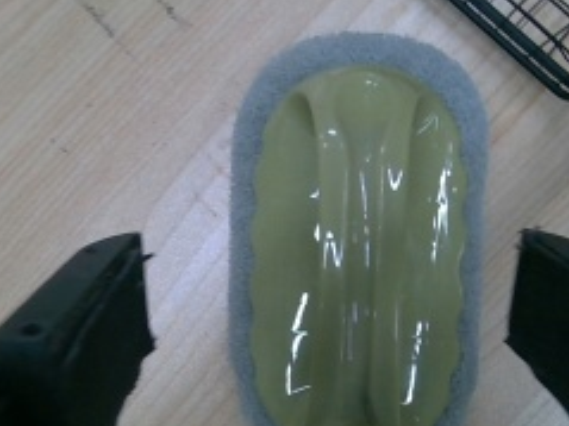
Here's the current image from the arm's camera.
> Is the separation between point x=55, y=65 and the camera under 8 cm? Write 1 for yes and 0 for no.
0
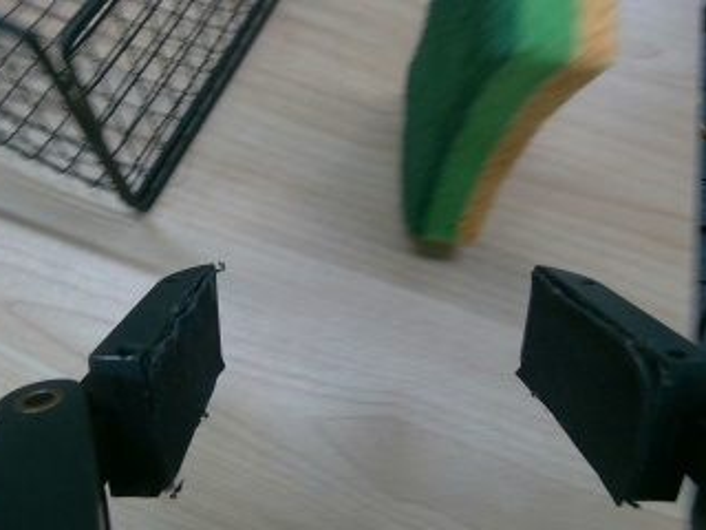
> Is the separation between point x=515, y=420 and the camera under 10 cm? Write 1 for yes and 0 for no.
0
